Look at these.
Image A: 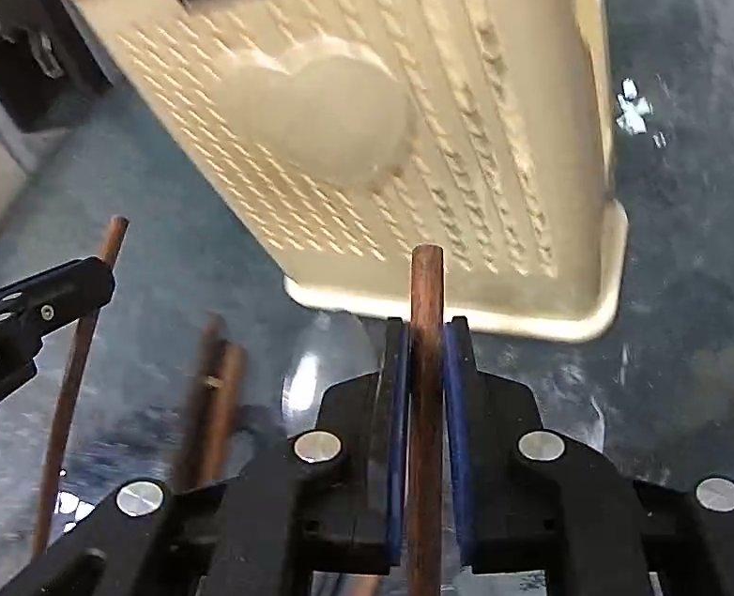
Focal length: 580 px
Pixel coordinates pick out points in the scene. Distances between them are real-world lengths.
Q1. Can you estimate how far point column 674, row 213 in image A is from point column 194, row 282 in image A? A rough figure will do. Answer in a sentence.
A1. The distance of point column 194, row 282 in image A from point column 674, row 213 in image A is about 219 millimeters.

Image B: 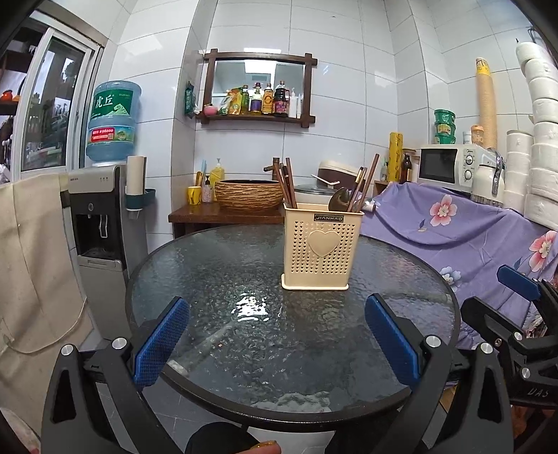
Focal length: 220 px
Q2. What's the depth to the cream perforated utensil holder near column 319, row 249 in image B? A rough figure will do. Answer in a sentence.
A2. The cream perforated utensil holder near column 319, row 249 in image B has a depth from the camera of 382 millimeters.

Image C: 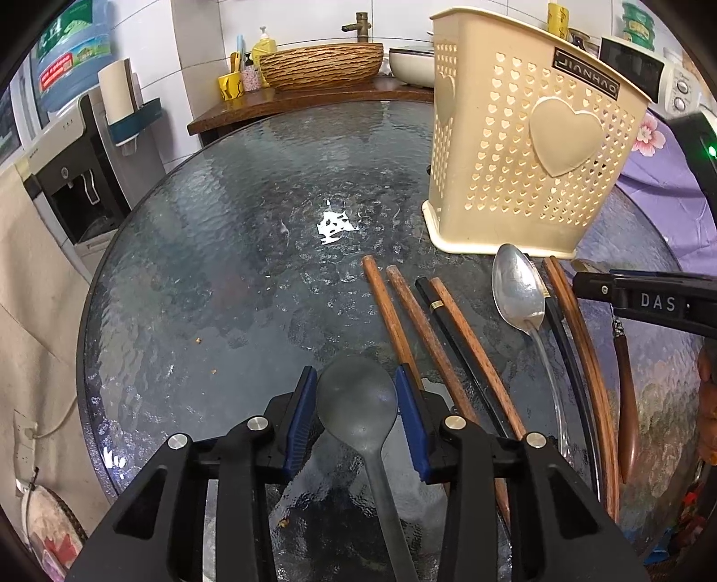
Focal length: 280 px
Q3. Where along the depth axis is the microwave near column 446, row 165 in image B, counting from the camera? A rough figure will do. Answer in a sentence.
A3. The z-distance from the camera to the microwave near column 446, row 165 in image B is 878 millimeters.

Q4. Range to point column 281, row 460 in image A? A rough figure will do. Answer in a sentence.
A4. The distance from the camera to point column 281, row 460 in image A is 81 millimeters.

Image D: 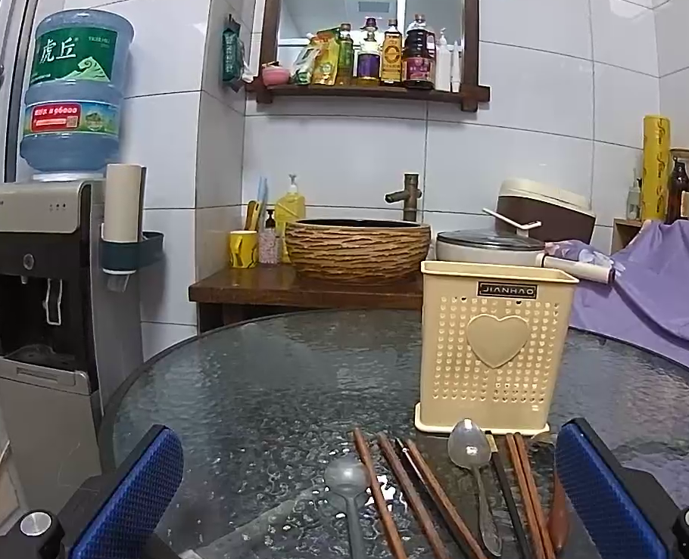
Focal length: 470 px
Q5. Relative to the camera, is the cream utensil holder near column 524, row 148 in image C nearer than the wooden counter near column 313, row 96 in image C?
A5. Yes.

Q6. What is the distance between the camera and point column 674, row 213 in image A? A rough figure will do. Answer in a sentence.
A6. By my estimate, point column 674, row 213 in image A is 199 millimeters from the camera.

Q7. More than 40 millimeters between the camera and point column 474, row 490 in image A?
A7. Yes.

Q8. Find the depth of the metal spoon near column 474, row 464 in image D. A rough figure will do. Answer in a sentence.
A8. The camera is separated from the metal spoon near column 474, row 464 in image D by 351 millimeters.

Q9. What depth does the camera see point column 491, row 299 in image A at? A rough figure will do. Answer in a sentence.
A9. The image puts point column 491, row 299 in image A at a depth of 188 millimeters.

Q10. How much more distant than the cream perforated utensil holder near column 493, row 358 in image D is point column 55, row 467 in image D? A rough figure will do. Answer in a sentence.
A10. Relative to the camera, point column 55, row 467 in image D is deeper than the cream perforated utensil holder near column 493, row 358 in image D by 537 millimeters.

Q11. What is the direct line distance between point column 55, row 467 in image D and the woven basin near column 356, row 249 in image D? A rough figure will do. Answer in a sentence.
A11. The segment joining point column 55, row 467 in image D and the woven basin near column 356, row 249 in image D has a length of 938 millimeters.

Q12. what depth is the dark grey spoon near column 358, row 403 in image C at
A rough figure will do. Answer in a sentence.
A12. The z-distance from the camera to the dark grey spoon near column 358, row 403 in image C is 117 millimeters.

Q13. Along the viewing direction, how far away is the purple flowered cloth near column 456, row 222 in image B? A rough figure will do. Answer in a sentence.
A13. From the lens, the purple flowered cloth near column 456, row 222 in image B is about 705 millimeters away.

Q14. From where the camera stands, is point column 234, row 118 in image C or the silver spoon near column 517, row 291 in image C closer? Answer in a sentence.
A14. In the depth comparison of point column 234, row 118 in image C and the silver spoon near column 517, row 291 in image C, the closer one is the silver spoon near column 517, row 291 in image C.

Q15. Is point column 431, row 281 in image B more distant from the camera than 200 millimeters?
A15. Yes.

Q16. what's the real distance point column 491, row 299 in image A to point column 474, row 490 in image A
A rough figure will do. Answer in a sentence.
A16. Point column 491, row 299 in image A and point column 474, row 490 in image A sit about 116 millimeters from each other.

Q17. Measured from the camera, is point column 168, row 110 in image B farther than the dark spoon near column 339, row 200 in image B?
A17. Yes.

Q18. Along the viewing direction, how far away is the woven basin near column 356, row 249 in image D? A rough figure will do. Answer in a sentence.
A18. The woven basin near column 356, row 249 in image D appears at a camera distance of 1067 millimeters.

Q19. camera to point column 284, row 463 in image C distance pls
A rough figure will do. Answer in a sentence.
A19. The depth of point column 284, row 463 in image C is 63 millimeters.

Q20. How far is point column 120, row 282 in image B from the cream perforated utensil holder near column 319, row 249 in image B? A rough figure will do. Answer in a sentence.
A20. The vector from point column 120, row 282 in image B to the cream perforated utensil holder near column 319, row 249 in image B has a length of 911 millimeters.

